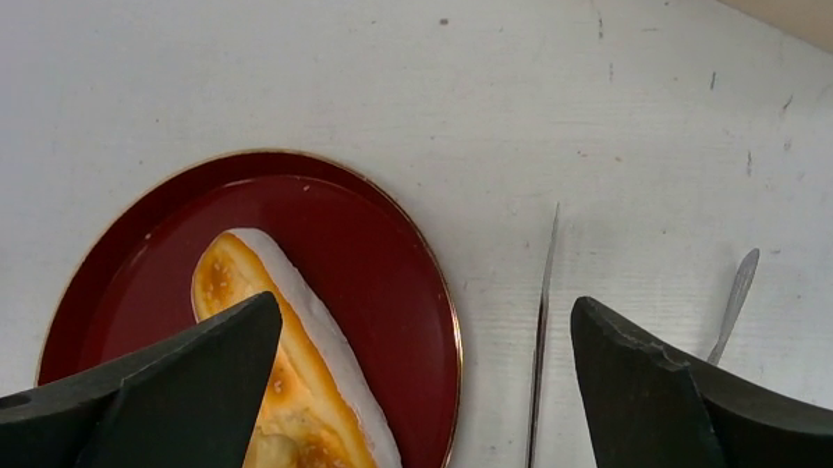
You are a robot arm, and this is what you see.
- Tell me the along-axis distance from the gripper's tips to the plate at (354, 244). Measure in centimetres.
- ~15.4 cm
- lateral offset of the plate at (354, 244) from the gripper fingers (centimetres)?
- 5.7 cm left
